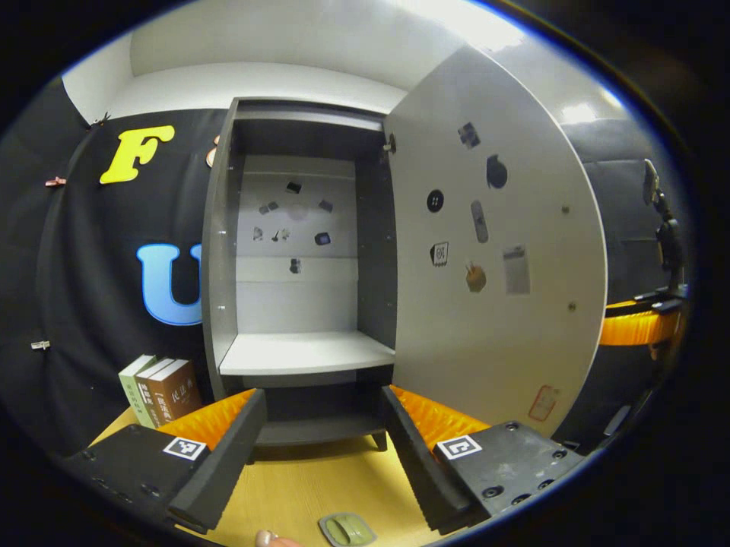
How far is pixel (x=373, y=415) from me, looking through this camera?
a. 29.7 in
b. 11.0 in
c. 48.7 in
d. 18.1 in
d
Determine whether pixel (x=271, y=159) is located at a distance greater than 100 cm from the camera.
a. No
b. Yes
a
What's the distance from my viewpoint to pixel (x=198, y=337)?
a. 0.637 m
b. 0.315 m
a
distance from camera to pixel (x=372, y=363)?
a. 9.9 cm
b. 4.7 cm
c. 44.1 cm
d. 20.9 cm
c
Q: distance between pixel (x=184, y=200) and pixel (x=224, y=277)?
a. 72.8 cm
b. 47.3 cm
b
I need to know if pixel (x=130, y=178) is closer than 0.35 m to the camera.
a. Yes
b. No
b
